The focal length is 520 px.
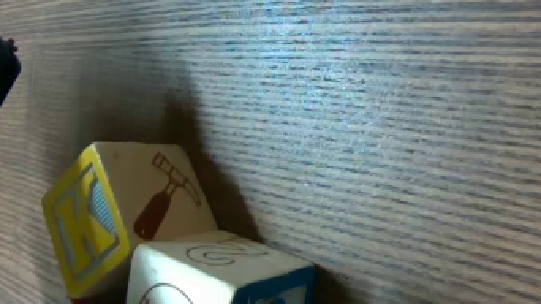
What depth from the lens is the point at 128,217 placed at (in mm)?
118

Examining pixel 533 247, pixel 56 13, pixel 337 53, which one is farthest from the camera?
pixel 56 13

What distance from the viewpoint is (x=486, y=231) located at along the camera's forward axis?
0.10 m

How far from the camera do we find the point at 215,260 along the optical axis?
111 mm

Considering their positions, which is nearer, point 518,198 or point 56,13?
point 518,198

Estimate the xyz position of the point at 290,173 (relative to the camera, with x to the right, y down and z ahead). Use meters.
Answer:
(0.005, 0.005, 0.125)

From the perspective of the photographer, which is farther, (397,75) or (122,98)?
(122,98)

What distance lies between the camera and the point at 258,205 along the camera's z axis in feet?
0.43

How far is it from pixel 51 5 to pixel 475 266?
0.17m

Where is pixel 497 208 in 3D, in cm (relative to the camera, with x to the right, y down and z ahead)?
(4.2, 1.0, 9.7)

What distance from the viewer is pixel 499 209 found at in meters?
0.10

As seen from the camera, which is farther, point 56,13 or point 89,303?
point 56,13

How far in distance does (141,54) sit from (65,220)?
0.06 metres

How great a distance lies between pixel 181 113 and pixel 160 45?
2.3 cm

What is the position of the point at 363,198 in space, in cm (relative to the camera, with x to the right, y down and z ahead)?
(2.0, 1.0, 11.3)

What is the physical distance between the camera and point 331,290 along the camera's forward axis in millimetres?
118

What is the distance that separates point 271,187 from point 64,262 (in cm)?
5.7

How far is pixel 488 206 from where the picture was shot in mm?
98

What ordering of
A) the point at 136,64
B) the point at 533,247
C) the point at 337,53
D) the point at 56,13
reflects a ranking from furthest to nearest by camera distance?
the point at 56,13, the point at 136,64, the point at 337,53, the point at 533,247

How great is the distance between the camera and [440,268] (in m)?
0.10

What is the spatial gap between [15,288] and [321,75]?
0.16m

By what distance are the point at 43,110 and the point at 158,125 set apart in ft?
0.22

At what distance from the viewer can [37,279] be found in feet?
0.64
